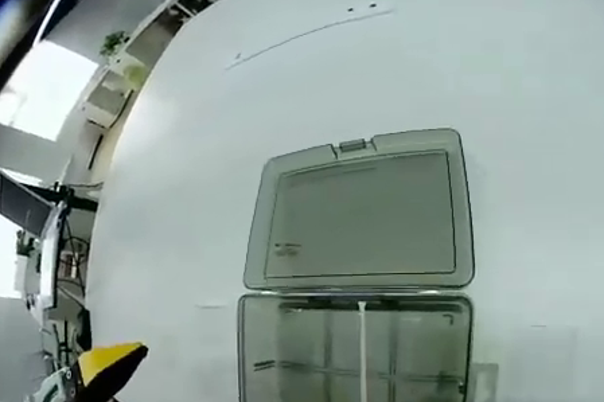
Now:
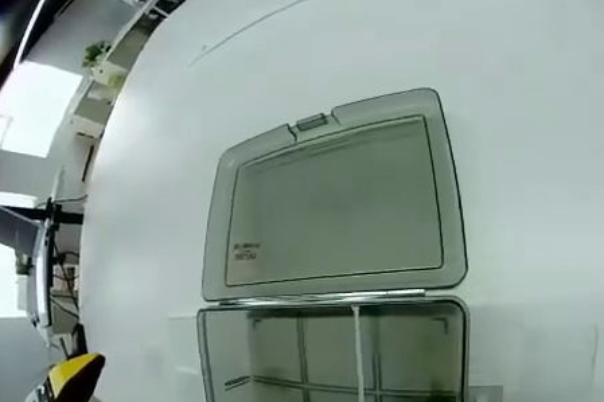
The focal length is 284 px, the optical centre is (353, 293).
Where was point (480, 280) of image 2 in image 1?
[482, 285]
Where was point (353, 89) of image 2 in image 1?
[384, 117]
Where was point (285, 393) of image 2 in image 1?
[308, 376]
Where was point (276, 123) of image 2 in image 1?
[319, 142]
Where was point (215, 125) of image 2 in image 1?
[253, 133]
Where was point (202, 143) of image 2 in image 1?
[239, 148]
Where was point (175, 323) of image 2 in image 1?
[207, 311]
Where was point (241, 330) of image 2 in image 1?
[273, 318]
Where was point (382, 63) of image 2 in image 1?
[411, 96]
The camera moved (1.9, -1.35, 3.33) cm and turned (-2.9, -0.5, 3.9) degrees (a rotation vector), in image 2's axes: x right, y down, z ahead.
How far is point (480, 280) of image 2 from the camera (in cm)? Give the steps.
Match in image 1: (482, 285)
Lens distortion: too large to triangulate
Estimated depth ≈ 14.9 cm
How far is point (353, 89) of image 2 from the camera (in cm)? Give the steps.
Match in image 1: (384, 117)
Lens distortion: too large to triangulate
Estimated depth ≈ 17.8 cm
